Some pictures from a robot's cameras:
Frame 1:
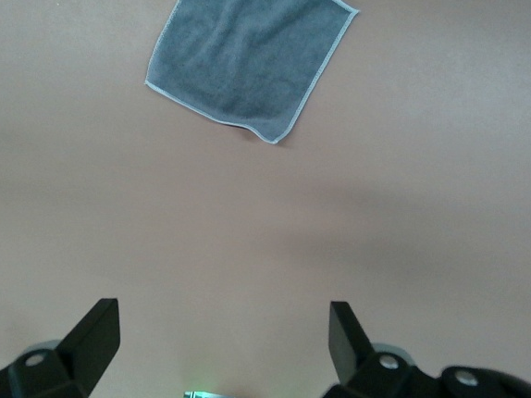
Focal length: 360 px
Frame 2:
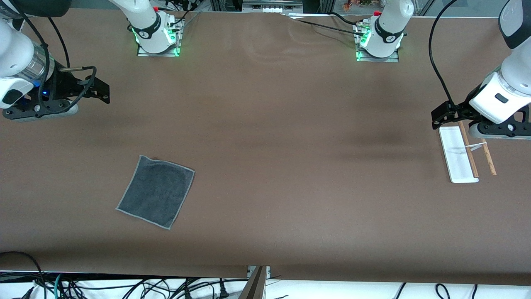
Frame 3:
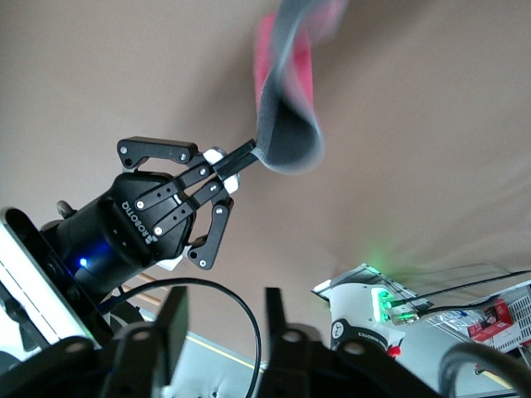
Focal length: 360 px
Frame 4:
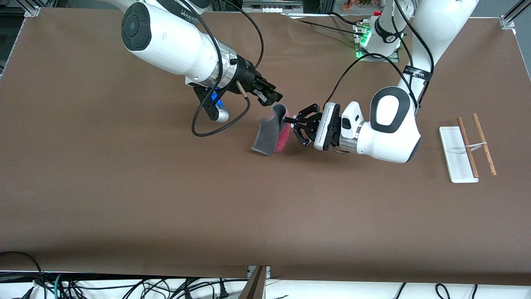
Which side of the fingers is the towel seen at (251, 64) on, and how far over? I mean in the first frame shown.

0.6 inches right

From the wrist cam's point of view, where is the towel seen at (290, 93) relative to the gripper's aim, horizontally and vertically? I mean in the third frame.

1.8 inches right, 4.4 inches up

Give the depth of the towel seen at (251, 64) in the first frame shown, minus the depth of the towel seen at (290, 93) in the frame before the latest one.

9.0 inches

